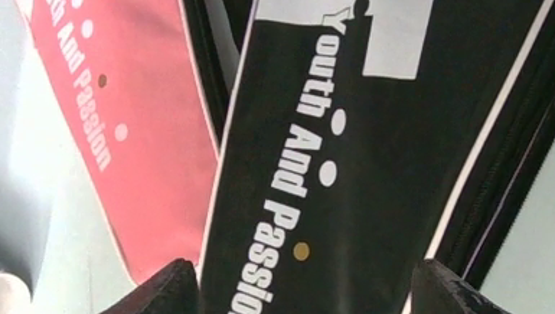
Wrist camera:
(1) what depth is pixel (186, 272) at
Solution: The depth is 139mm.
(2) If you stretched a string from pixel (446, 241) straight to pixel (400, 205), how long would it be?
Solution: About 26mm, straight-line.
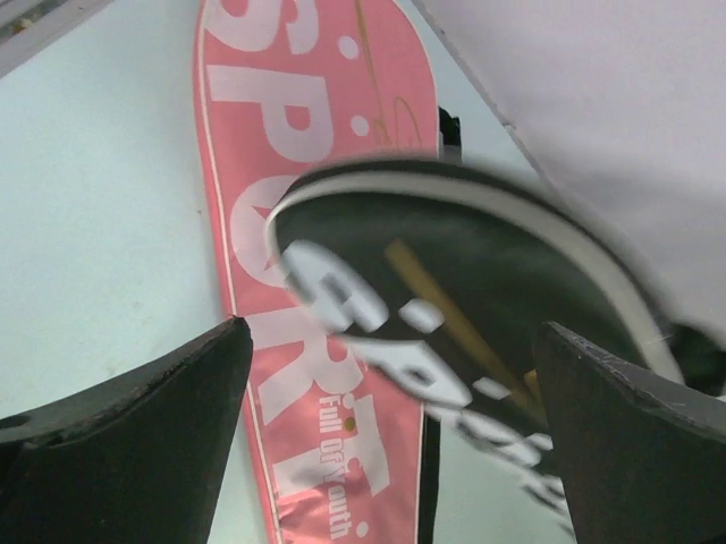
(3) what depth is pixel (251, 409) at
Solution: The depth is 376mm.
(4) If you stretched a string from pixel (251, 409) straight to pixel (469, 73), how long would it be?
Solution: About 454mm, straight-line.
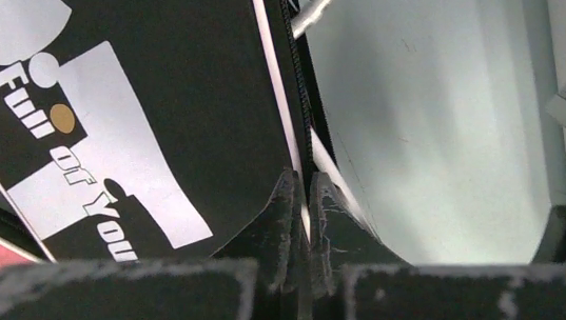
(5) what depth is pixel (418, 28) at
Solution: The depth is 286mm.
(6) If you stretched a string from pixel (411, 270) straight to pixel (416, 194), how long would it be?
Solution: About 286mm, straight-line.
